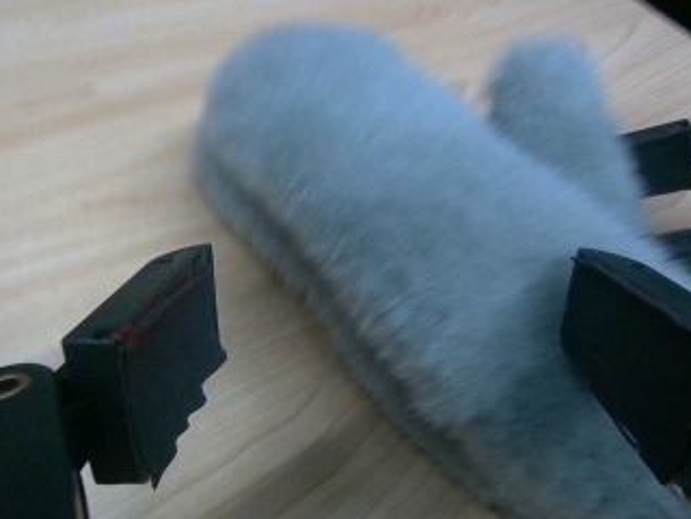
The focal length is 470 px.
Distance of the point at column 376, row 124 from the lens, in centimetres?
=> 13.2 centimetres
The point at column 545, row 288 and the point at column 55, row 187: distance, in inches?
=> 6.3 inches
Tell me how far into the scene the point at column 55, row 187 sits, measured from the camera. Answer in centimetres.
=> 16.3 centimetres
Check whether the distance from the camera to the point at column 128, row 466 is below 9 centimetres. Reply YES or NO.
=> YES
